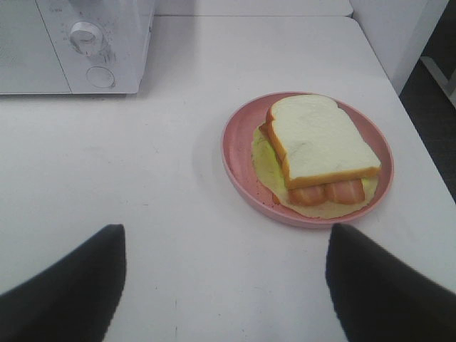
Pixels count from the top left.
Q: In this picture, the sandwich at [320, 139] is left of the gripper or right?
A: Right
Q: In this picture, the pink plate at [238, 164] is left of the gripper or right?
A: Right
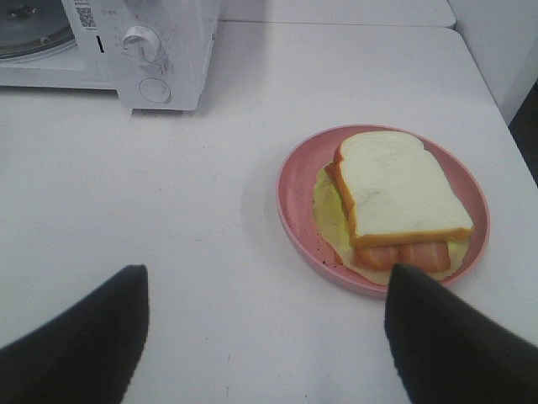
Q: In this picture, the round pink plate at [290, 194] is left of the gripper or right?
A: Right
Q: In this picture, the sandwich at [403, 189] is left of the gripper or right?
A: Right
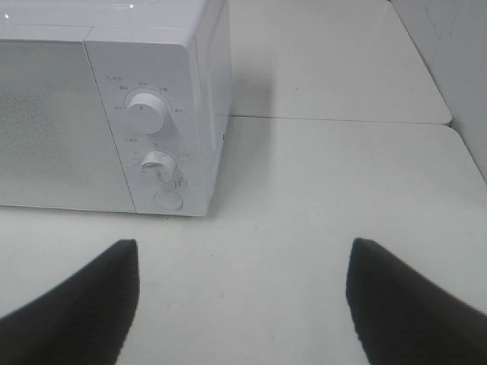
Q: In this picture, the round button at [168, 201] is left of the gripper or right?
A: Left
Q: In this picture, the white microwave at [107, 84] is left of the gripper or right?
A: Left
